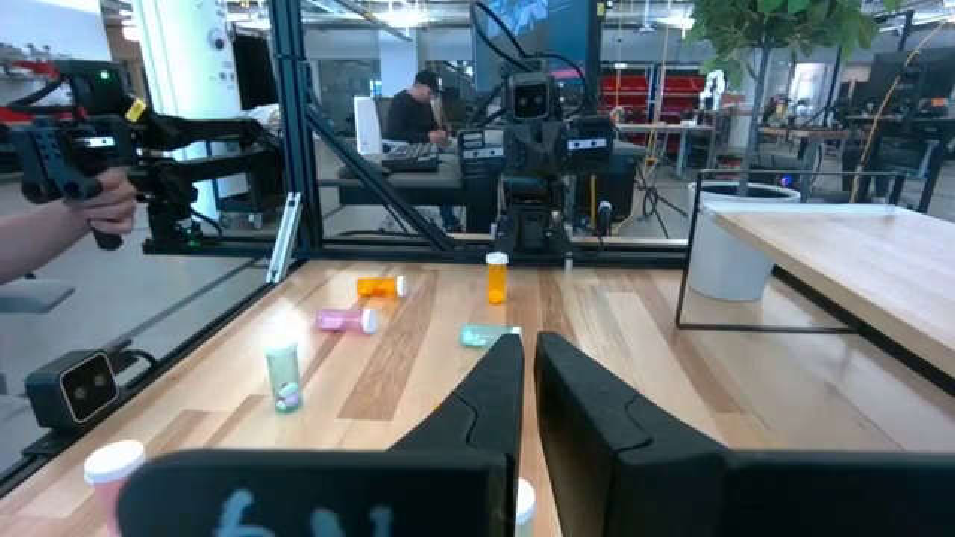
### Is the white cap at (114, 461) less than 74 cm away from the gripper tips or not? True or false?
True

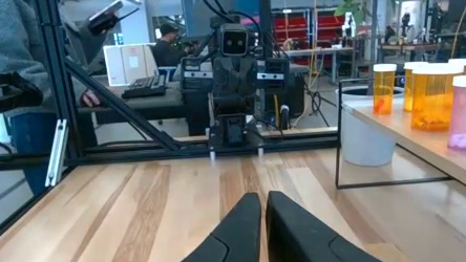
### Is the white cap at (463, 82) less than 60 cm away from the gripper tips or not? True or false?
True

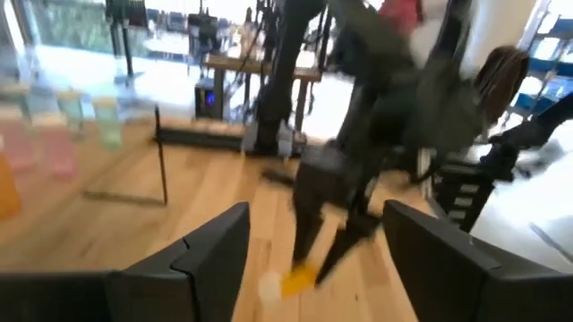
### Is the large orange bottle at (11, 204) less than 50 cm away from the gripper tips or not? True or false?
True

